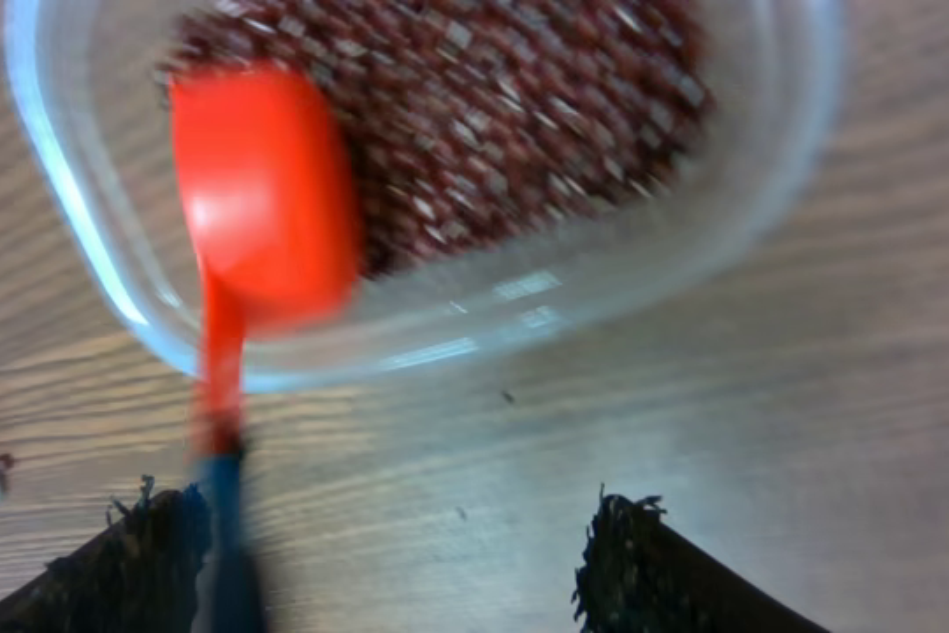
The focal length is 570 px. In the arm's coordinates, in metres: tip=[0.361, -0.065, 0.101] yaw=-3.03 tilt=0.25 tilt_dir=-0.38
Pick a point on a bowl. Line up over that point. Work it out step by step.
Bowl: pixel (480, 305)
Going straight down, the gripper lands at: (474, 319)
Gap right in the image ≈ 0.003 m
Gap up in the image ≈ 0.006 m
Image right, in the arm's axes = (cos(yaw), sin(yaw)) = (cos(-3.03), sin(-3.03)) = (-0.994, -0.111)
Image up, in the arm's axes = (-sin(yaw), cos(yaw)) = (0.111, -0.994)
Move = gap right * image right + gap up * image up = 0.003 * (-0.994, -0.111) + 0.006 * (0.111, -0.994) = (-0.002, -0.006) m
Target = tip + move = (0.361, -0.065) + (-0.002, -0.006) = (0.359, -0.071) m
Distance to move = sqrt((-0.002)^2 + (-0.006)^2) = 0.006 m
Lined up before moving (within 0.02 m)? 0.006 < 0.02, so yes
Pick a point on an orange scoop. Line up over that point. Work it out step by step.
Orange scoop: pixel (269, 201)
Going straight down, the gripper lands at: (474, 319)
Gap right in the image ≈ -0.040 m
Gap up in the image ≈ 0.048 m
Image right, in the arm's axes = (cos(yaw), sin(yaw)) = (cos(-3.03), sin(-3.03)) = (-0.994, -0.111)
Image up, in the arm's axes = (-sin(yaw), cos(yaw)) = (0.111, -0.994)
Move = gap right * image right + gap up * image up = -0.040 * (-0.994, -0.111) + 0.048 * (0.111, -0.994) = (0.045, -0.043) m
Target = tip + move = (0.361, -0.065) + (0.045, -0.043) = (0.406, -0.108) m
Distance to move = sqrt(0.045^2 + (-0.043)^2) = 0.062 m
Lined up before moving (within 0.02 m)? 0.062 >= 0.02, so no
